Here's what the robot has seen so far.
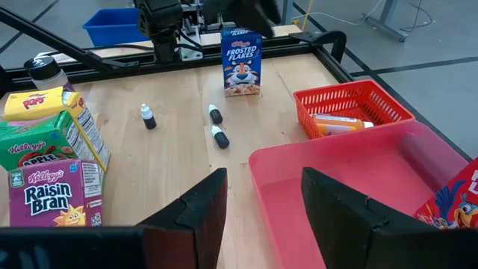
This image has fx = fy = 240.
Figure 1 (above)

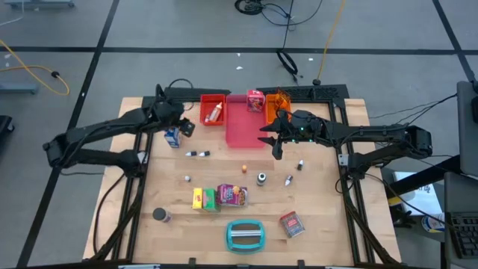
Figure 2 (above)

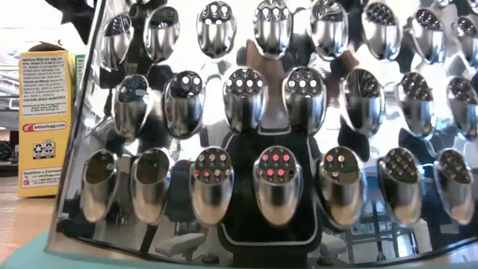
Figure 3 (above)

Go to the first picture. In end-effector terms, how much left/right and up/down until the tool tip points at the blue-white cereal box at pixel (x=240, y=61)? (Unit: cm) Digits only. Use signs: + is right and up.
(-1.0, +2.7)
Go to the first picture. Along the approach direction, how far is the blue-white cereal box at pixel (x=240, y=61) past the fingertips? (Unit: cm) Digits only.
36.8
